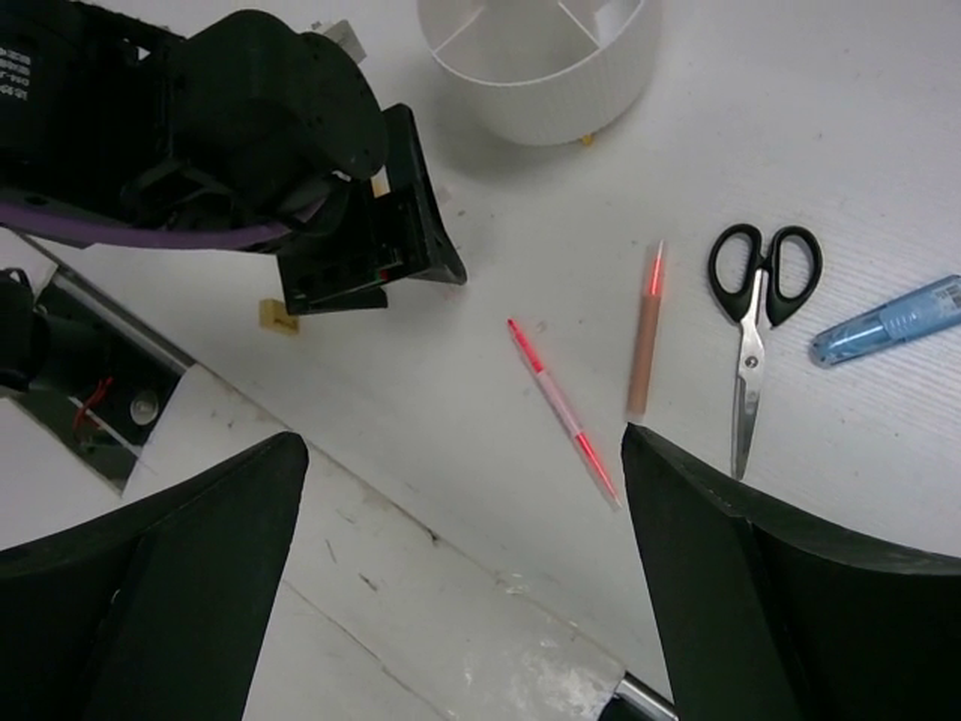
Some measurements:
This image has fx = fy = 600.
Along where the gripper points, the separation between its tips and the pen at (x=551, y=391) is 0.156 m.
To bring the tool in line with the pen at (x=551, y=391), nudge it right.
